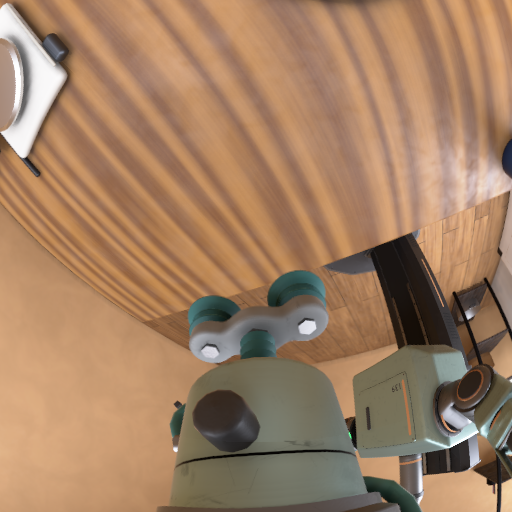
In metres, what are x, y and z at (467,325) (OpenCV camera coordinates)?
(1.799, 0.591, 1.388)

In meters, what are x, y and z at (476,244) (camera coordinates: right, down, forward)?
(1.651, -0.086, 1.231)

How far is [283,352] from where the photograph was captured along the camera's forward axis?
2.575 metres

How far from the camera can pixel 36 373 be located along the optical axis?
113.2cm

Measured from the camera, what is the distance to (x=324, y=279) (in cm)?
158.7

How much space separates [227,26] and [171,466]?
10.127 feet

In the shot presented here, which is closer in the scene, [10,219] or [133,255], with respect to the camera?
[133,255]

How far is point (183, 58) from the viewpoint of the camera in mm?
180

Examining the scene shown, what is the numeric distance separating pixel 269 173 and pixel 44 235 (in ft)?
1.645

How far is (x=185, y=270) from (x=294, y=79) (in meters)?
0.353

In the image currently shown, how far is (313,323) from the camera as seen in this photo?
10.3 cm

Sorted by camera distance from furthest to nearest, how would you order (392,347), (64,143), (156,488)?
(392,347) > (156,488) > (64,143)

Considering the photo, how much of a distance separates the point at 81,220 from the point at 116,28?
0.322 metres

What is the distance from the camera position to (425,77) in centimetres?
16.4

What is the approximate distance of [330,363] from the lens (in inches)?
107.73

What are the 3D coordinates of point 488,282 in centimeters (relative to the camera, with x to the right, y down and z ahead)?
(215.0, 24.5, 143.2)

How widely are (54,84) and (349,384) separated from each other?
3171 millimetres

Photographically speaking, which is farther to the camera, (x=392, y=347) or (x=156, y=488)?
(x=392, y=347)

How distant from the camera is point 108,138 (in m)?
0.244

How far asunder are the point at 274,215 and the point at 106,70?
297 mm

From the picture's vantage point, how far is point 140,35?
154 millimetres

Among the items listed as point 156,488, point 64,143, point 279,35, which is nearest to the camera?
point 279,35

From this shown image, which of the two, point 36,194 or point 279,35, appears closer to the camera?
point 279,35
